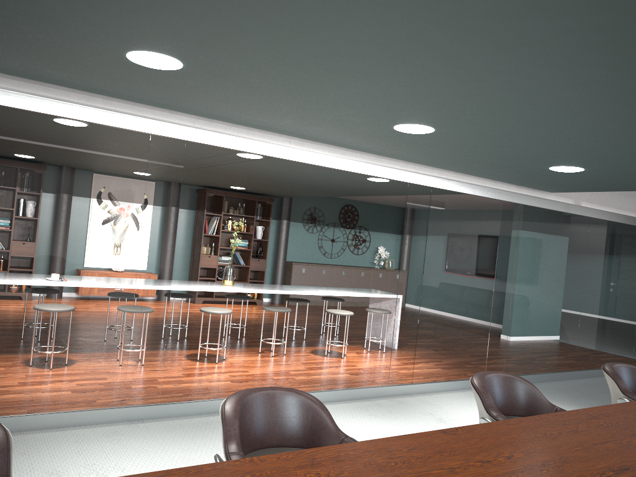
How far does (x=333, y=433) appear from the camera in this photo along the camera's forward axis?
73.4 inches

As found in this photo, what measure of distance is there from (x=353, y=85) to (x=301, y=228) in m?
8.55

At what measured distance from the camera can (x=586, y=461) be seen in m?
1.69

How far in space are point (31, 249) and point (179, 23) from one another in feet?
6.27

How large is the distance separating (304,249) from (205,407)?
7.36 m

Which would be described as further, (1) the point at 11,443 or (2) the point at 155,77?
(2) the point at 155,77

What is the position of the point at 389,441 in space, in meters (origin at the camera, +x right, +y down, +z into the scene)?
(0.22, 0.62, 1.69)

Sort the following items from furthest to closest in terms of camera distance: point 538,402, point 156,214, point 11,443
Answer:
1. point 156,214
2. point 538,402
3. point 11,443

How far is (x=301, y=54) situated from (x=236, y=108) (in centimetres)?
116

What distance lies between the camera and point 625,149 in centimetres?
335

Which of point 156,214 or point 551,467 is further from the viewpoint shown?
point 156,214

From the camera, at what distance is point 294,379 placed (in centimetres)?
508

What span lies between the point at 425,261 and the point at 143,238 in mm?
2531

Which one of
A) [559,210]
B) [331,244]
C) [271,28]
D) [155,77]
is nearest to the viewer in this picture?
[271,28]

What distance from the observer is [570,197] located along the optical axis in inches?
235

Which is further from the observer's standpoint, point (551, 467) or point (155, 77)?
point (155, 77)

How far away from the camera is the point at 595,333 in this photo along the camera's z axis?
6548 millimetres

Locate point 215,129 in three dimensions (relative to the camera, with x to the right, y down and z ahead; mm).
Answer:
(-691, -737, 3726)

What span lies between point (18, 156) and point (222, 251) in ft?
22.9

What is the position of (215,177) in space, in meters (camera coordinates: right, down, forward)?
(-1.46, -0.86, 7.85)

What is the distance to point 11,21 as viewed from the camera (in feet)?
7.08

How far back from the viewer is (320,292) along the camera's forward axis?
6.41m

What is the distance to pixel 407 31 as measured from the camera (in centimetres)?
187
